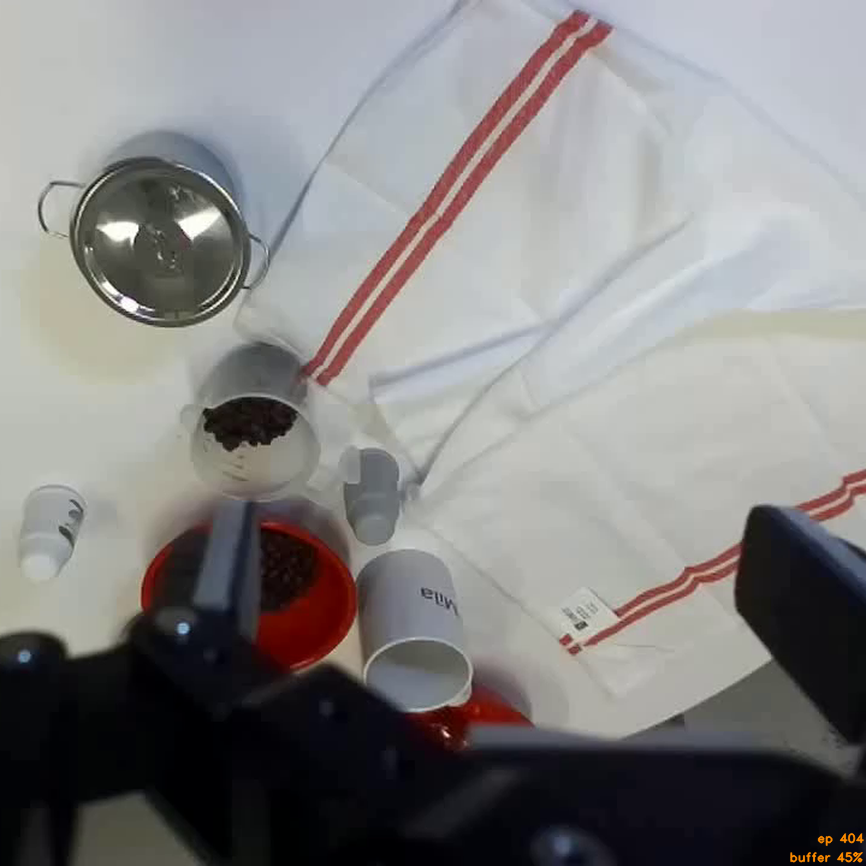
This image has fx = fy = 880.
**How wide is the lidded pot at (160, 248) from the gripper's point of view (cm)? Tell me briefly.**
10.1 cm or so.

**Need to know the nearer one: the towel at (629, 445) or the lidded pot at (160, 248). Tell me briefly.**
That's the lidded pot.

